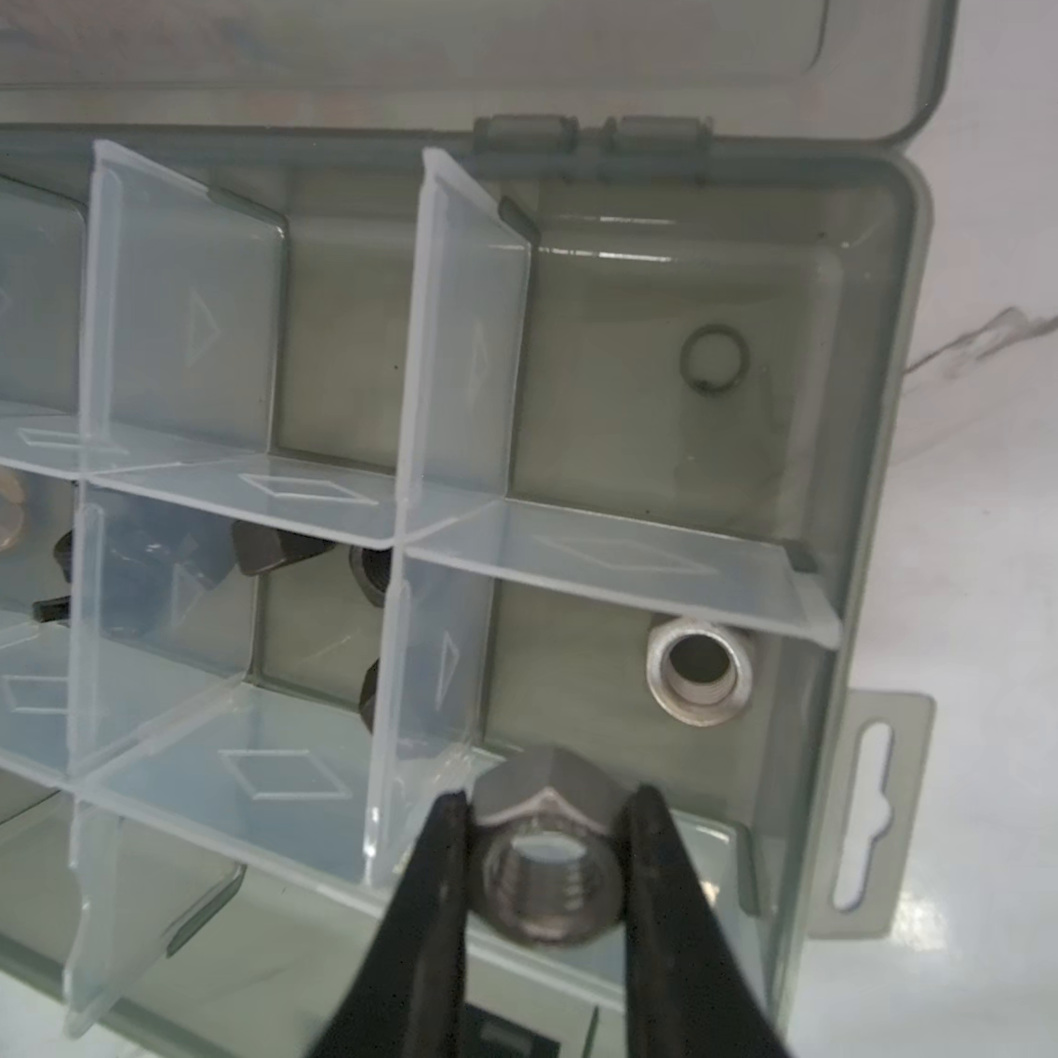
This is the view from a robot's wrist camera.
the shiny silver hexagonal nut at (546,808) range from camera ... 0.088 metres.
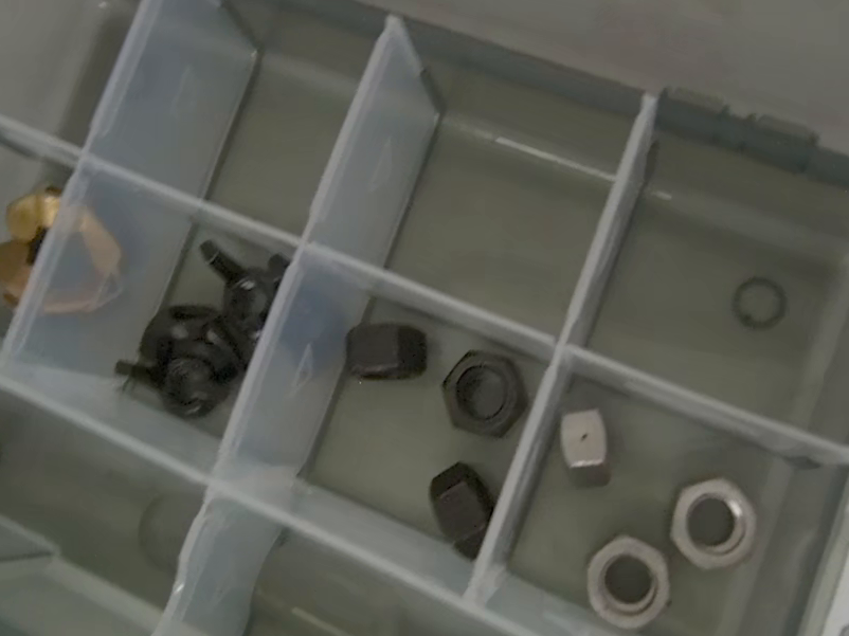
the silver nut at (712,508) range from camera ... 0.214 metres.
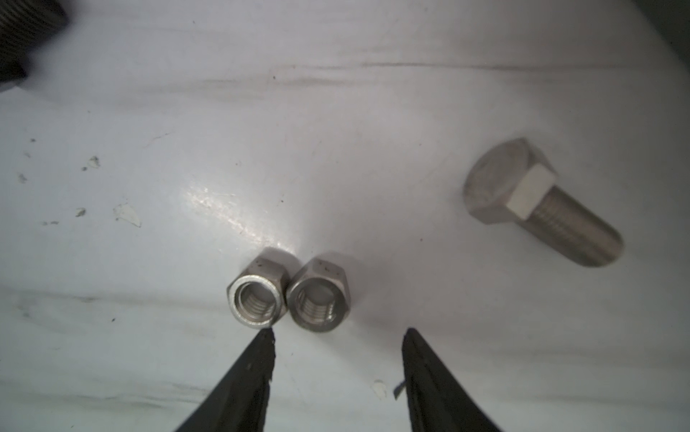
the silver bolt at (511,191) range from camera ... 0.069 metres.
